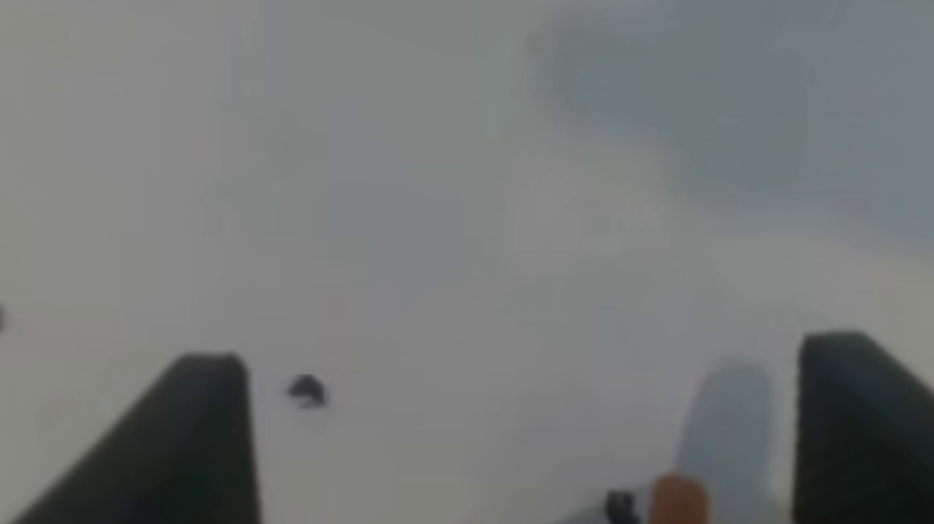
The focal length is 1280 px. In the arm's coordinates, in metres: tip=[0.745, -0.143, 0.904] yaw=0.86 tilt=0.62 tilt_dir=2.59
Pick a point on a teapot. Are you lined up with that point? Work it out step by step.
Teapot: pixel (678, 522)
Spot straight below the gripper: (569, 376)
Offset right in the picture ≈ 0.021 m
Offset up in the picture ≈ -0.027 m
Picture right, in the arm's axes = (cos(yaw), sin(yaw)) = (cos(0.86), sin(0.86)) = (0.652, 0.758)
Picture up, in the arm's axes = (-sin(yaw), cos(yaw)) = (-0.758, 0.652)
Move = offset right × picture right + offset up × picture up = 0.021 × (0.652, 0.758) + (-0.027) × (-0.758, 0.652) = (0.034, -0.002) m
Goal = tip + move = (0.745, -0.143) + (0.034, -0.002) = (0.779, -0.145) m
Length of the move = √(0.034² + (-0.002)²) = 0.034 m
Lined up (within 0.02 m)? 0.034 ≥ 0.02, so no
